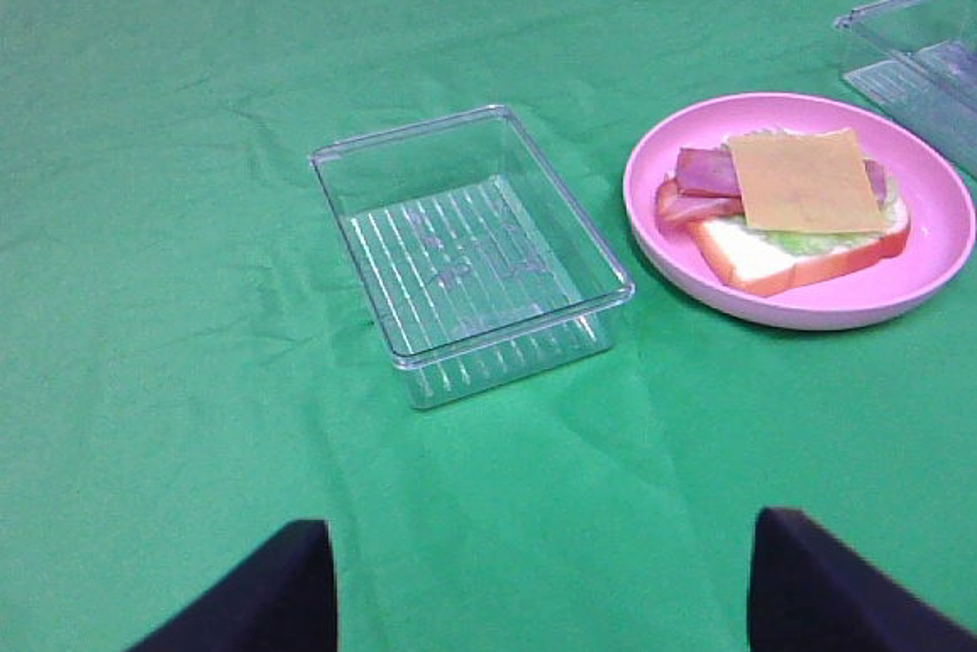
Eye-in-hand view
**If the yellow cheese square were knocked straight sideways toward the closer of the photo's left and right edges, which edge would it head for, right or left?**
right

**Which half of the frame is the better place to drop a tool that must not touch the part of the plate located at x=866, y=297, left or right?**
left

**In a list sorted by increasing x-coordinate, would an object exactly at the image centre come after or before the yellow cheese square?**
before

